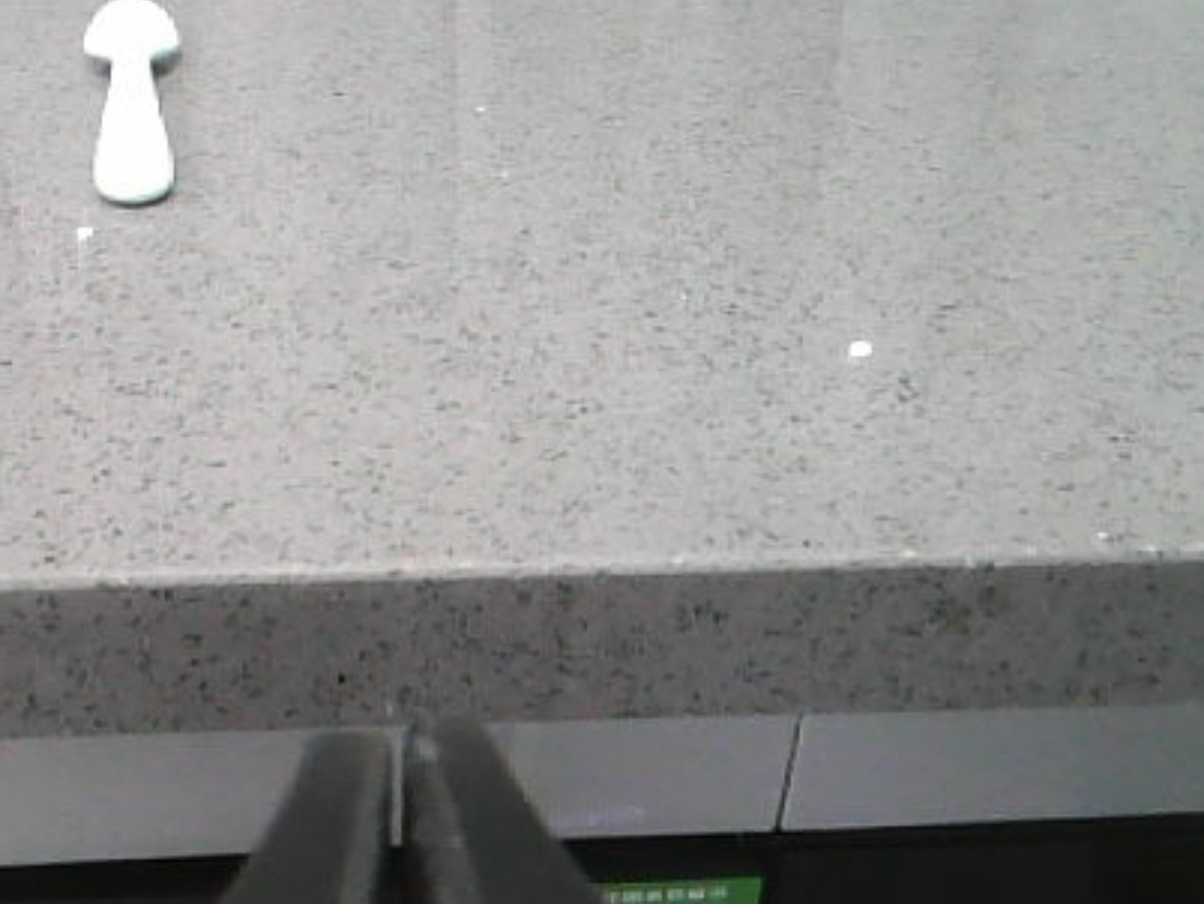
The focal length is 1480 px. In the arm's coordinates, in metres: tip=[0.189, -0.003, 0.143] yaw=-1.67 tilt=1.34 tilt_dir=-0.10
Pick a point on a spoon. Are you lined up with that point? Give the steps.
Spoon: pixel (130, 34)
Going straight down, the gripper lands: below the image
Gap right in the image ≈ -0.078 m
Gap up in the image ≈ 0.417 m
Image right, in the arm's axes = (cos(yaw), sin(yaw)) = (cos(-1.67), sin(-1.67)) = (-0.099, -0.995)
Image up, in the arm's axes = (-sin(yaw), cos(yaw)) = (0.995, -0.099)
Move = gap right · image right + gap up · image up = -0.078 · (-0.099, -0.995) + 0.417 · (0.995, -0.099) = (0.423, 0.036) m
Target = tip + move = (0.189, -0.003) + (0.423, 0.036) = (0.612, 0.033) m
Distance to move = √(0.423² + 0.036²) = 0.425 m
Lined up (within 0.02 m)? 0.425 ≥ 0.02, so no
